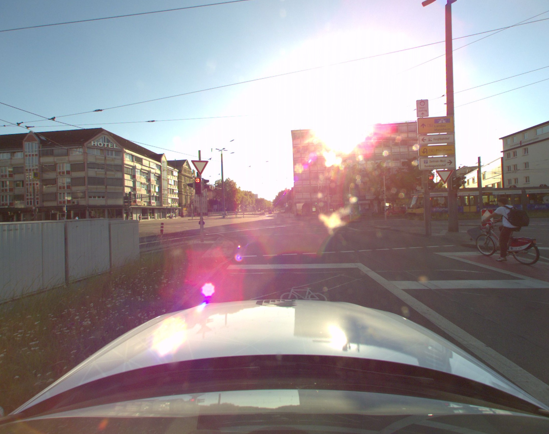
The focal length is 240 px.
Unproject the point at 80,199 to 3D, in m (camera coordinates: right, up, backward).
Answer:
(-39.92, 3.59, -49.60)

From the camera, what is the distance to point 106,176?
51.2m

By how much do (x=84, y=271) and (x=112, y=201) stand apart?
57.2m

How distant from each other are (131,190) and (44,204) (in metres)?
16.1

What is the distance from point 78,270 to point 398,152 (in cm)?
5916

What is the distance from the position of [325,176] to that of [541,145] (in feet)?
130

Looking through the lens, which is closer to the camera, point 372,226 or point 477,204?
point 372,226

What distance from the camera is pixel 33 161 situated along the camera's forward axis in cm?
4967

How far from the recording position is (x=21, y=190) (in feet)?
167

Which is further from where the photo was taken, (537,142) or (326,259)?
(537,142)

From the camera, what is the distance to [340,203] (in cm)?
5269

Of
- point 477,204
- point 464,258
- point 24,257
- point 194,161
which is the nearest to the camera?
point 24,257

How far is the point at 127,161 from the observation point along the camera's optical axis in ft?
180

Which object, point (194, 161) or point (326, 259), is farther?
point (194, 161)

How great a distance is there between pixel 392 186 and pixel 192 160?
4326cm

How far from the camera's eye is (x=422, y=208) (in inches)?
1141

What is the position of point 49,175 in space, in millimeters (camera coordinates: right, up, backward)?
(-46916, 8584, -50025)

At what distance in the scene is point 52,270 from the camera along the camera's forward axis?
3909 mm

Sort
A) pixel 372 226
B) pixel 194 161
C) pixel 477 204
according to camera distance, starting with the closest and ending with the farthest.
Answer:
pixel 194 161, pixel 372 226, pixel 477 204

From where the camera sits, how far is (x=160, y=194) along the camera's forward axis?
70.4m

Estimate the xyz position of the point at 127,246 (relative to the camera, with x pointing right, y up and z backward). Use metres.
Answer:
(-3.33, -0.64, -5.47)

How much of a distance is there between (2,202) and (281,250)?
71.6 m

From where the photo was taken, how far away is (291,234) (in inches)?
590
